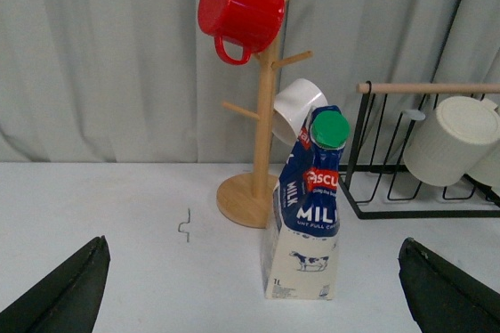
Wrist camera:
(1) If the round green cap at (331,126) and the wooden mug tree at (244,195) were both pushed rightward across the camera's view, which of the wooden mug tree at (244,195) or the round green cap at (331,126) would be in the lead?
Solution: The round green cap
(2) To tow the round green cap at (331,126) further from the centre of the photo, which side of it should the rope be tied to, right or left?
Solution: Right
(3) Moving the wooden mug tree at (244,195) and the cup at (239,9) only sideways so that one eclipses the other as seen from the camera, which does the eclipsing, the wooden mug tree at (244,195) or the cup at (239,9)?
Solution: The cup
